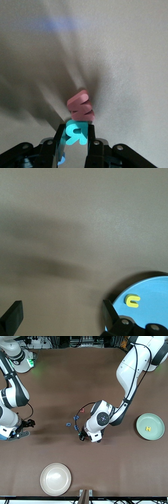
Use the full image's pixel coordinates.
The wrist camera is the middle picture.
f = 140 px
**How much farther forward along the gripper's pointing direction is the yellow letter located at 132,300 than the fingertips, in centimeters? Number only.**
8.8

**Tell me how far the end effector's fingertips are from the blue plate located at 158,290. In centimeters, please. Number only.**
19.4

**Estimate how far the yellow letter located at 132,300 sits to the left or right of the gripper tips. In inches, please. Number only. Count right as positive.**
5.0

